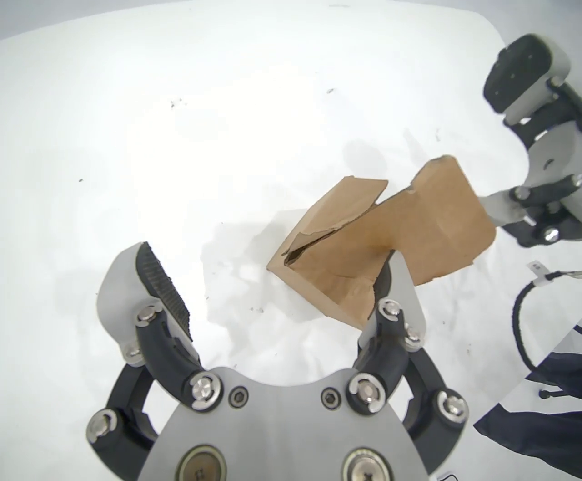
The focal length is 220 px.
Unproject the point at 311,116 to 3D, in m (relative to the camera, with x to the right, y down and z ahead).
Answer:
(0.032, -0.146, 0.244)

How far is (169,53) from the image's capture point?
0.21 metres

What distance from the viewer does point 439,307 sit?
25.5 cm

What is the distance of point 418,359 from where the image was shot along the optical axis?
78 millimetres

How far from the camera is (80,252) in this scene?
17.9 centimetres

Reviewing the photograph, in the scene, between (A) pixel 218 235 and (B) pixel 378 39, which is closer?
(A) pixel 218 235

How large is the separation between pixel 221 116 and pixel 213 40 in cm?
9.5

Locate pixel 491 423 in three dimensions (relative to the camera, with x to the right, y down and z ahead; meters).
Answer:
(0.736, 0.624, 0.675)

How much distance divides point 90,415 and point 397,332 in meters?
0.25

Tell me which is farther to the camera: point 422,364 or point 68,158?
point 68,158

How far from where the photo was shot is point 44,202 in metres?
0.18

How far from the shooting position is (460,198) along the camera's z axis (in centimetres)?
11.1

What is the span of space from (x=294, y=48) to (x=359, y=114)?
0.11 m

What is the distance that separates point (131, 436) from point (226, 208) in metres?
0.18

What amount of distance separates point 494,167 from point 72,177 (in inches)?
20.50

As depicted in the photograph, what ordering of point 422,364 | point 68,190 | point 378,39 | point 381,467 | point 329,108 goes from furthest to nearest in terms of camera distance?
point 378,39 > point 329,108 > point 68,190 > point 422,364 > point 381,467

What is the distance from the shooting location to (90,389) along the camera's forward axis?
0.17 m

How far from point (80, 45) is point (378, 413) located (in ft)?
1.20

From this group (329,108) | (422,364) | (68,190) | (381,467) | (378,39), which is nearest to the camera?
(381,467)

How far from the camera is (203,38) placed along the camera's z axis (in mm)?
224

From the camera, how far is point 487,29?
0.35 m

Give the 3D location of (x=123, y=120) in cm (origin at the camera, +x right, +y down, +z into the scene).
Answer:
(-15.2, -11.9, 19.8)

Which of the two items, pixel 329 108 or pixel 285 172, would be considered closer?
pixel 285 172
